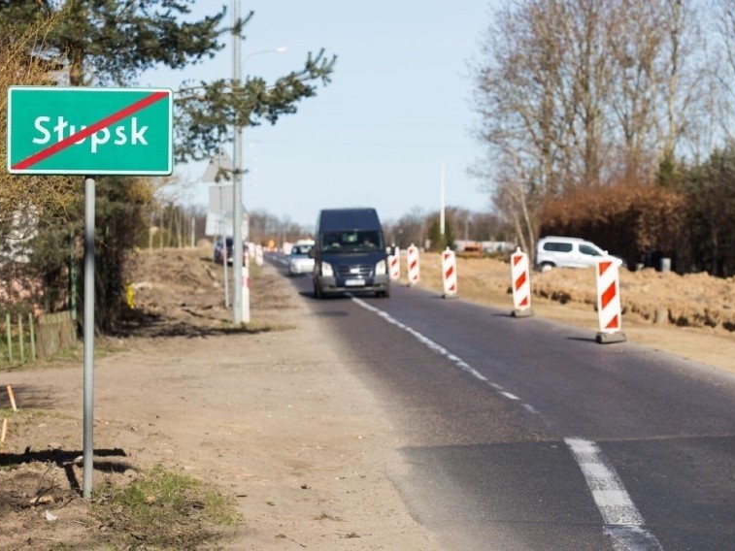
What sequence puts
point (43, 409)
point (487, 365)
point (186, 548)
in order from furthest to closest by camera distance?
point (487, 365)
point (43, 409)
point (186, 548)

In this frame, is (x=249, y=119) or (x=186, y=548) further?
(x=249, y=119)

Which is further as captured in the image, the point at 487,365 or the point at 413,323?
the point at 413,323

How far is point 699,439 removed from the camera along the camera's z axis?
1048 centimetres

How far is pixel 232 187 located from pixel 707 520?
21588 mm

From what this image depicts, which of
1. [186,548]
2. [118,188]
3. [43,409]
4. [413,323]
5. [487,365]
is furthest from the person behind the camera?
[413,323]

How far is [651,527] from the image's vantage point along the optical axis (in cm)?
731

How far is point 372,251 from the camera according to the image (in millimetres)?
36406

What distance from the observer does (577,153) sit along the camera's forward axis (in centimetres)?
5953

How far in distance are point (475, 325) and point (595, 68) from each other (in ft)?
119

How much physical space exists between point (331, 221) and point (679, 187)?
739 inches

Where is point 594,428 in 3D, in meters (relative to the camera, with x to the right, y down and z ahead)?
(2.12, 1.43, 11.19)

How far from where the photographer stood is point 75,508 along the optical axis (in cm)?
726

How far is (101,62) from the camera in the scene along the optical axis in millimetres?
17970

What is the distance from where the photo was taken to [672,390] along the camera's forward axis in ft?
45.3

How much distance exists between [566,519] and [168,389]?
26.0ft

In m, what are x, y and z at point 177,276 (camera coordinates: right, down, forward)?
(-7.68, 0.06, 48.32)

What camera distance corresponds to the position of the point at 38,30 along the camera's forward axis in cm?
1024

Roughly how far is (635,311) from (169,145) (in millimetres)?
22048

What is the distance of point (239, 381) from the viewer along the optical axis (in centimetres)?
1557

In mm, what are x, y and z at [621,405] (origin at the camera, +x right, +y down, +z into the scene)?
(2689, 1381, 12655)

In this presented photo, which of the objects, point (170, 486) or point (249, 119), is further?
point (249, 119)

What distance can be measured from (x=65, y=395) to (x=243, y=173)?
28.2 ft
